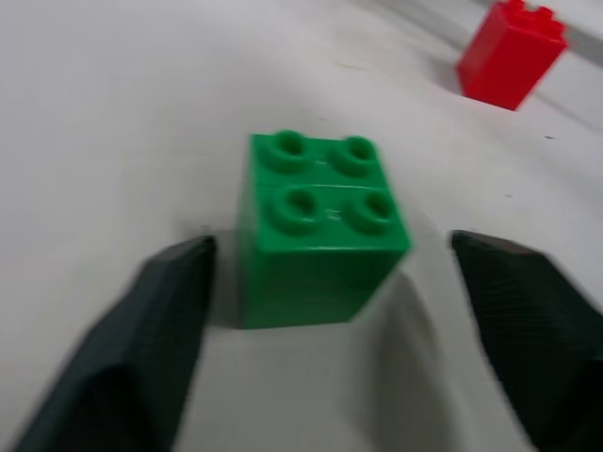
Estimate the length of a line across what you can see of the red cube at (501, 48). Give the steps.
Real size ~ 3.7 cm
Edge pixels: (477, 33), (543, 74)
Size in pixels = sqrt((543 - 477)**2 + (74 - 33)**2) = 78 px
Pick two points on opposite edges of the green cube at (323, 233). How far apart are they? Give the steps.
Real size ~ 4.5 cm
Edge pixels: (318, 139), (328, 322)
Size in pixels = sqrt((328 - 318)**2 + (322 - 139)**2) = 183 px
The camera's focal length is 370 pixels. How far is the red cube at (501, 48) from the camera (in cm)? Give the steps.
Distance = focal length * real size / size in pixels = 370 * 3.7 / 78 = 17.6 cm
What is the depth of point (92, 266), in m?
0.092
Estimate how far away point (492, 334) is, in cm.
8.0
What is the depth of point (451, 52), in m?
0.213
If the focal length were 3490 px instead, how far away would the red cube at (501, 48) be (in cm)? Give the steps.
Distance = focal length * real size / size in pixels = 3490 * 3.7 / 78 = 165.6 cm
